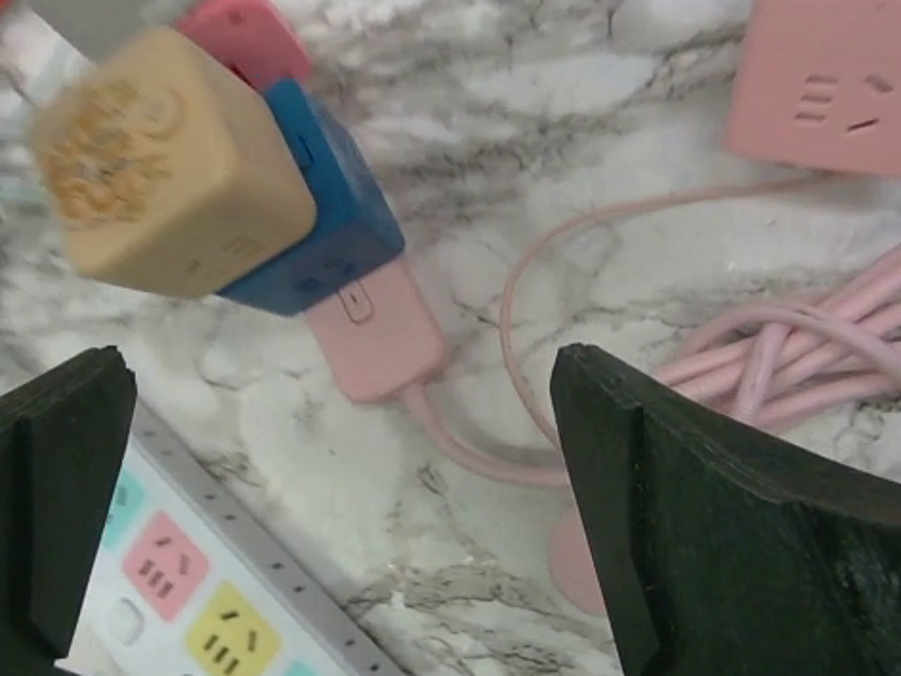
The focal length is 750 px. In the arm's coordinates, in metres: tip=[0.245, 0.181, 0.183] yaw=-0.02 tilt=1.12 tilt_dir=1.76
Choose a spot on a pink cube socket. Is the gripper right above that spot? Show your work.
Pink cube socket: at (856, 75)
Spot straight below the gripper: (516, 391)
Offset right in the image ~ 0.116 m
Offset up in the image ~ 0.084 m
Image right, in the arm's axes = (cos(yaw), sin(yaw)) = (cos(-0.02), sin(-0.02)) = (1.000, -0.020)
Image up, in the arm's axes = (-sin(yaw), cos(yaw)) = (0.020, 1.000)
Move = offset right * image right + offset up * image up = 0.116 * (1.000, -0.020) + 0.084 * (0.020, 1.000) = (0.118, 0.082) m
Goal = tip + move = (0.245, 0.181) + (0.118, 0.082) = (0.363, 0.263) m
Length of the move = sqrt(0.118**2 + 0.082**2) = 0.144 m
Lined up (within 0.02 m)? 0.144 >= 0.02, so no
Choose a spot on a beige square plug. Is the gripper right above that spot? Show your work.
Beige square plug: at (172, 180)
Spot straight below the gripper: (516, 391)
Offset right in the image ~ -0.056 m
Offset up in the image ~ 0.050 m
Image right, in the arm's axes = (cos(yaw), sin(yaw)) = (cos(-0.02), sin(-0.02)) = (1.000, -0.020)
Image up, in the arm's axes = (-sin(yaw), cos(yaw)) = (0.020, 1.000)
Move = offset right * image right + offset up * image up = -0.056 * (1.000, -0.020) + 0.050 * (0.020, 1.000) = (-0.055, 0.051) m
Goal = tip + move = (0.245, 0.181) + (-0.055, 0.051) = (0.190, 0.232) m
Length of the move = sqrt((-0.055)**2 + 0.051**2) = 0.075 m
Lined up (within 0.02 m)? 0.075 >= 0.02, so no
